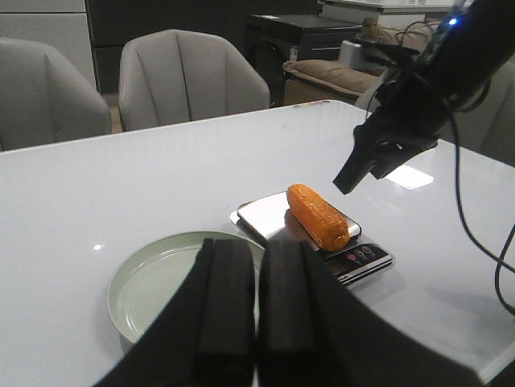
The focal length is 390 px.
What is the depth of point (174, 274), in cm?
48.9
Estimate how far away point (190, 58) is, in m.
1.286
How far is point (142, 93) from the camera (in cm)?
117.1
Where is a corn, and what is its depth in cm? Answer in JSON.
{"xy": [320, 219], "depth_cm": 49.4}
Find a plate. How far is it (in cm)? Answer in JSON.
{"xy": [146, 281], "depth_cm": 47.1}
